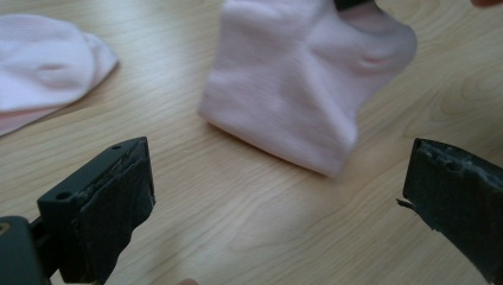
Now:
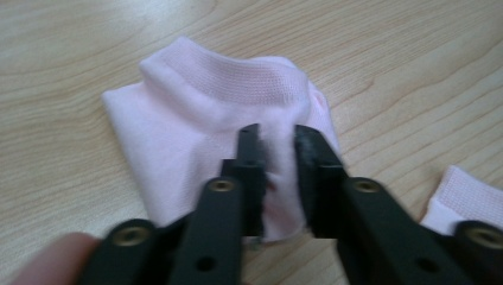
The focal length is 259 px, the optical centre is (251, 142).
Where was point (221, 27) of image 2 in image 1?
[206, 11]
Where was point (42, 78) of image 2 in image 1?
[100, 29]
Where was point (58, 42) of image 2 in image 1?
[110, 15]
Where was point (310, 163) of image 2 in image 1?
on the gripper
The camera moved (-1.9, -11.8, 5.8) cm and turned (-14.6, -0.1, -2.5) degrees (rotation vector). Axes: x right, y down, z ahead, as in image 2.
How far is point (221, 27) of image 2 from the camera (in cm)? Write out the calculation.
Same point in image 1: (206, 11)
Lens distortion: small
Without the rotation = (206, 11) rotated by (14.6, 0.1, 2.5) degrees = (206, -89)
Shift in y = -89 - 27 = -116 px
Pixels from centre = -89 - 142 = -231 px
Depth = (focal length × move down - pixels from centre × move ahead) / shift = (259 × (-11.8) - (-231) × 5.8) / (-116) = (-3056.2 - (-1339.8)) / (-116) = -1716.4 / (-116) = 14.8 cm
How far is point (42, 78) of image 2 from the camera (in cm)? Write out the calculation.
Same point in image 1: (100, 29)
Lens distortion: small
Without the rotation = (100, 29) rotated by (14.6, 0.1, 2.5) degrees = (83, -70)
Shift in y = -70 - 78 = -148 px
Pixels from centre = -70 - 142 = -212 px
Depth = (focal length × move down - pixels from centre × move ahead) / shift = (259 × (-11.8) - (-212) × 5.8) / (-148) = (-3056.2 - (-1229.6)) / (-148) = -1826.6 / (-148) = 12.3 cm
